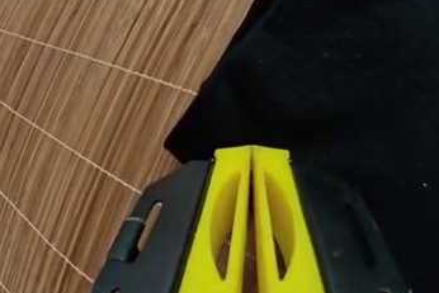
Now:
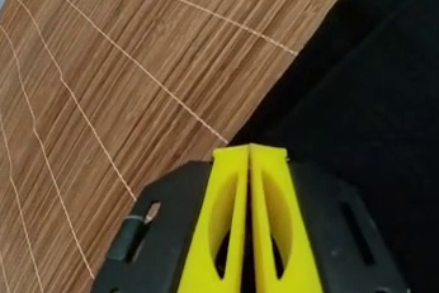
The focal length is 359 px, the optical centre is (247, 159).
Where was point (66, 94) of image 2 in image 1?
[25, 46]
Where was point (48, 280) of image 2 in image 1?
[51, 226]
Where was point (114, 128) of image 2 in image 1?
[105, 41]
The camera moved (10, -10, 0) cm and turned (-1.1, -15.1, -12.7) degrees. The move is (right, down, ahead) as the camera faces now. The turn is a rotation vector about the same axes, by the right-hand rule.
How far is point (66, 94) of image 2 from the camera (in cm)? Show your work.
Match in image 1: (25, 46)
Lens distortion: too large to triangulate
Depth by eye ≈ 39.9 cm
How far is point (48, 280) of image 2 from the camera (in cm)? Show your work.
Match in image 1: (51, 226)
Lens distortion: too large to triangulate
Depth by eye ≈ 31.5 cm
